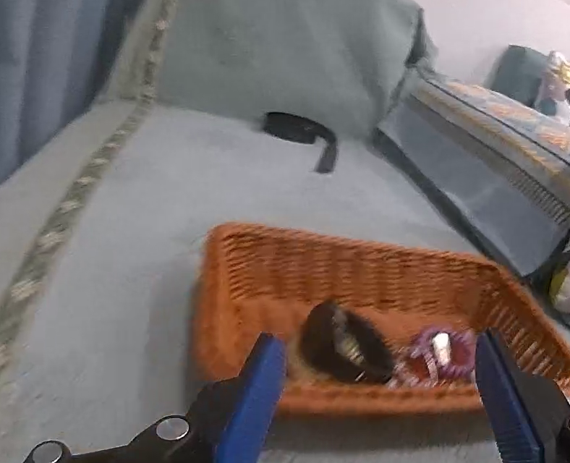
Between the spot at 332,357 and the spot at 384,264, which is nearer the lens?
The spot at 332,357.
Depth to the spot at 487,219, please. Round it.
27 inches.
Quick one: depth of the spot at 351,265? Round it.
16 inches.
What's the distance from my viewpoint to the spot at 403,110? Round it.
44 inches.
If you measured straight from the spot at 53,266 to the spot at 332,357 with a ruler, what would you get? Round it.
11 inches.
